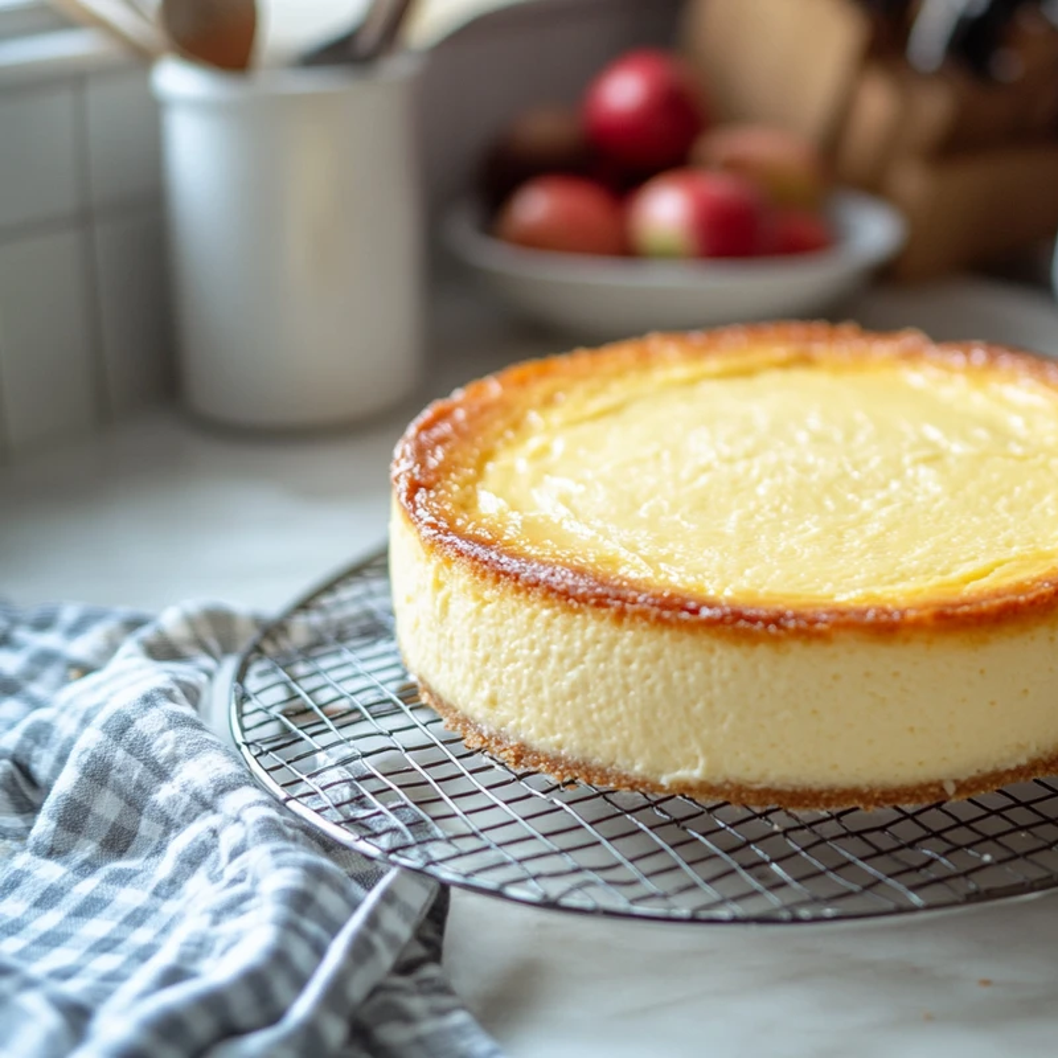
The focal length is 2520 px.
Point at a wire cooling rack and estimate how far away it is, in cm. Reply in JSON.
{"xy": [739, 853], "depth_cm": 77.3}
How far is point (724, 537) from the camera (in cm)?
81.0
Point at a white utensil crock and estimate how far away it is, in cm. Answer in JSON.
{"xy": [292, 240], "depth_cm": 102.6}
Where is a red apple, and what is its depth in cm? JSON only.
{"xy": [697, 216], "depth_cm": 112.6}
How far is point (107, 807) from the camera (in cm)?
78.7
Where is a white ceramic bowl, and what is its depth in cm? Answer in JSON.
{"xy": [677, 283], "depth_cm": 110.5}
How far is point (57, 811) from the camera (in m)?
0.785
